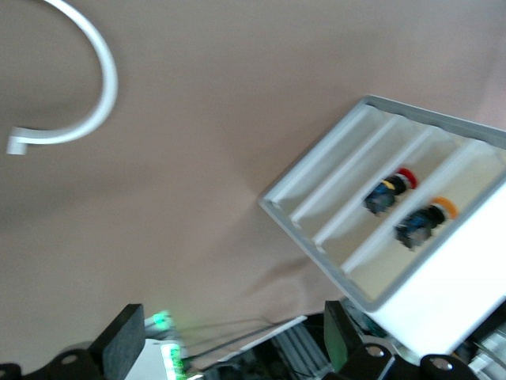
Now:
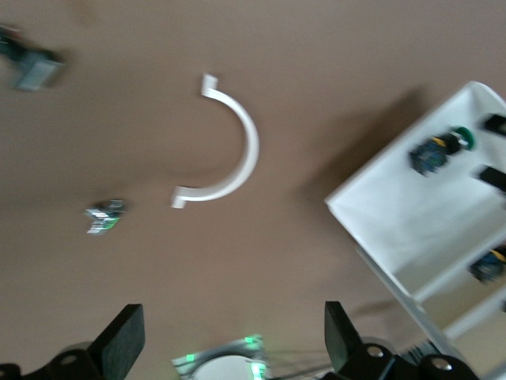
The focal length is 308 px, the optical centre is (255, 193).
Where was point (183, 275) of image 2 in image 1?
[51, 248]
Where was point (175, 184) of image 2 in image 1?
[13, 124]
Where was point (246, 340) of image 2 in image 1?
[153, 319]
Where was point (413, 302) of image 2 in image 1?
[314, 245]
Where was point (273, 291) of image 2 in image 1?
[174, 258]
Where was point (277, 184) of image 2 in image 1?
[154, 127]
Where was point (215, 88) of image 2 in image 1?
out of view
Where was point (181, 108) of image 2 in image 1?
out of view
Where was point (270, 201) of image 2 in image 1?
[150, 148]
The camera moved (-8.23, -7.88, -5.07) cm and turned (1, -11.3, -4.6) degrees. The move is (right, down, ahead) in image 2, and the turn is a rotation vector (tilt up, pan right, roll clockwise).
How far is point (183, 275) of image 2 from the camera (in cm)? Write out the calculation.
Same point in image 1: (51, 248)
Lens distortion: small
Without the rotation = (51, 248) rotated by (-1, 11.3, 4.6) degrees = (125, 235)
Shift in x = 125 - 183 = -58 px
Pixels from centre = 125 - 255 = -130 px
Depth = (focal length · move right - pixels from centre · move ahead) / shift = (308 · (-8.23) - (-130) · (-5.07)) / (-58) = (-2534.84 - 659.1) / (-58) = -3193.94 / (-58) = 55.1 cm
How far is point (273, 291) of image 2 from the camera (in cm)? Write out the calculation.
Same point in image 1: (174, 258)
Lens distortion: small
Without the rotation = (174, 258) rotated by (-1, 11.3, 4.6) degrees = (231, 257)
Shift in x = 231 - 273 = -42 px
Pixels from centre = 231 - 255 = -24 px
Depth = (focal length · move right - pixels from centre · move ahead) / shift = (308 · (-8.23) - (-24) · (-5.07)) / (-42) = (-2534.84 - 121.68) / (-42) = -2656.52 / (-42) = 63.3 cm
